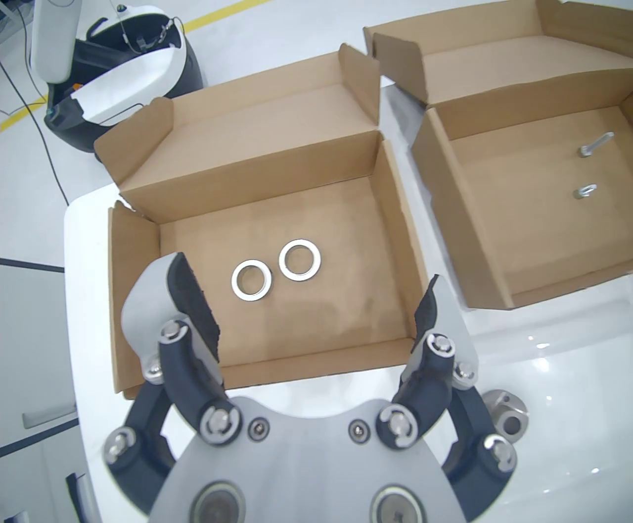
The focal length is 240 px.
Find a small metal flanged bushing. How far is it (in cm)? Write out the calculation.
Location: (293, 244)
Edge pixels: (281, 250), (318, 269)
Apparent size = sqrt((318 - 281)**2 + (269 - 250)**2) = 42 px
True size ~ 5.1 cm
Distance from the camera = focal length * true size / apparent size = 240 * 5.1 / 42 = 29.1 cm
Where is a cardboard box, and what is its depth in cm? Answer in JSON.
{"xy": [225, 173], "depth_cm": 27.0}
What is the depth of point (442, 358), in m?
0.078
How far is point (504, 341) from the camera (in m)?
0.250
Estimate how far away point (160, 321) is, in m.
0.081
